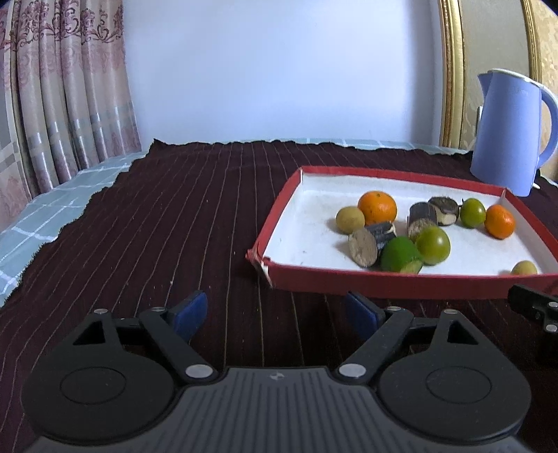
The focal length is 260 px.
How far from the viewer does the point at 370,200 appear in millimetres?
255

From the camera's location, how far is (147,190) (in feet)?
1.32

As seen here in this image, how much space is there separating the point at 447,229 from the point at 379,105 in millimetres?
676

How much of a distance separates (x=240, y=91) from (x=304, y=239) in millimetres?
799

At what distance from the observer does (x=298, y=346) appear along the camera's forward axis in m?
0.16

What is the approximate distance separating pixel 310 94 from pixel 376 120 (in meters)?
0.24

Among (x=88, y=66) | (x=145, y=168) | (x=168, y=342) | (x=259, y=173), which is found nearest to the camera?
(x=168, y=342)

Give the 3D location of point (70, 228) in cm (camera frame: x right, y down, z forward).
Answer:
(-31.3, -0.6, 30.7)

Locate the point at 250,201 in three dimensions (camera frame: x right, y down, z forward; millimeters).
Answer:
(-34, -40, 336)

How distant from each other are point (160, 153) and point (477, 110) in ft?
3.11

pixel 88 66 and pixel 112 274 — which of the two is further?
pixel 88 66

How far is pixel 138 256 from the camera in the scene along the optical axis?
0.804 ft

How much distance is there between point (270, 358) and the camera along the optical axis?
0.15 meters

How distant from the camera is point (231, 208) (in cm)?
32.2

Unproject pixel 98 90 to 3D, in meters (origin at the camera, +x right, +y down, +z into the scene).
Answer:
(-0.750, -0.595, 0.784)

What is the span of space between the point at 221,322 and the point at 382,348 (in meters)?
0.13

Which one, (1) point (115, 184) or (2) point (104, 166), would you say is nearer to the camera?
(1) point (115, 184)

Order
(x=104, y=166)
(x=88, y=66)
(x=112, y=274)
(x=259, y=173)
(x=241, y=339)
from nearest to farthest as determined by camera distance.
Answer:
(x=241, y=339) < (x=112, y=274) < (x=259, y=173) < (x=104, y=166) < (x=88, y=66)

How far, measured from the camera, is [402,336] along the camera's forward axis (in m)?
0.07

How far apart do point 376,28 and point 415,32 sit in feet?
0.44

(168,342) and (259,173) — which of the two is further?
(259,173)

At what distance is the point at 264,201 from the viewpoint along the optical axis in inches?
13.17

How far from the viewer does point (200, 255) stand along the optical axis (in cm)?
24.4
